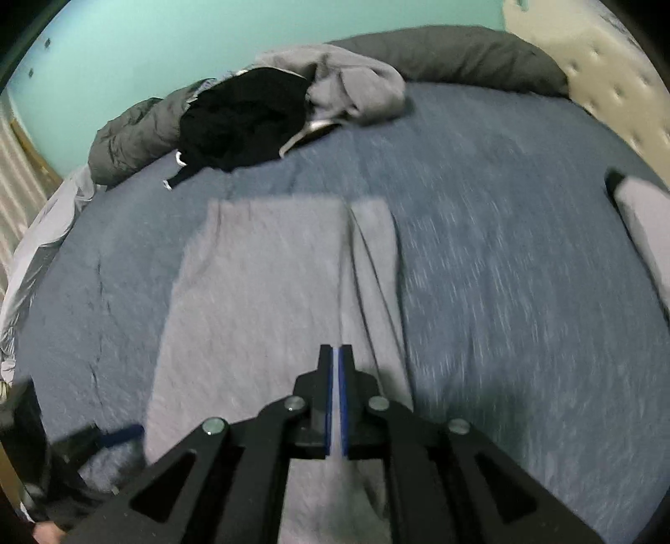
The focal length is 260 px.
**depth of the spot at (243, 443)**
Approx. 65 mm

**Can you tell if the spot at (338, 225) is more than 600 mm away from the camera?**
No

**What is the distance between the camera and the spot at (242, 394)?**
Approx. 190 mm

